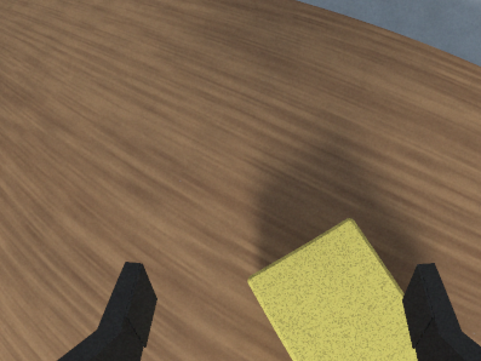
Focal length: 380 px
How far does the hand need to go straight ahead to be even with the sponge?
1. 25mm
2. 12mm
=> 1.
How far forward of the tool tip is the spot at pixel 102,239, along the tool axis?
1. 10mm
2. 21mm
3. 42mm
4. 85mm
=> 4.
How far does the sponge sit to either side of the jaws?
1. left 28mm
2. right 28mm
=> 2.
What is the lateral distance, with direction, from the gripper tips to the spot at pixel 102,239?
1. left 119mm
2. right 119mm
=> 1.
